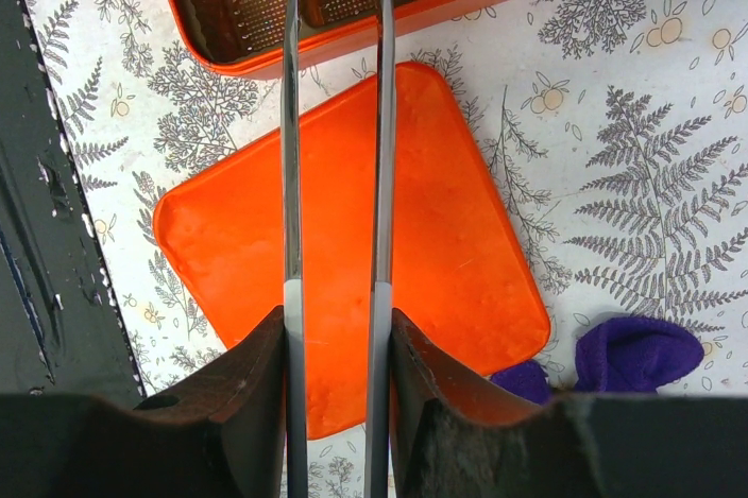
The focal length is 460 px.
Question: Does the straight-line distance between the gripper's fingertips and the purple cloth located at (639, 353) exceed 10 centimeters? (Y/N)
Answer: Y

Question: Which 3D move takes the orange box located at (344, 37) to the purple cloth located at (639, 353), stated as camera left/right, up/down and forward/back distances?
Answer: 16.8 centimeters to the right, 14.4 centimeters down and 7.1 centimeters forward

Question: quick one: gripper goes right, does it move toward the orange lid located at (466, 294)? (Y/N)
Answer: Y

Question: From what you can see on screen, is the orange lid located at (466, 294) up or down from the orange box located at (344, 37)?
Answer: down

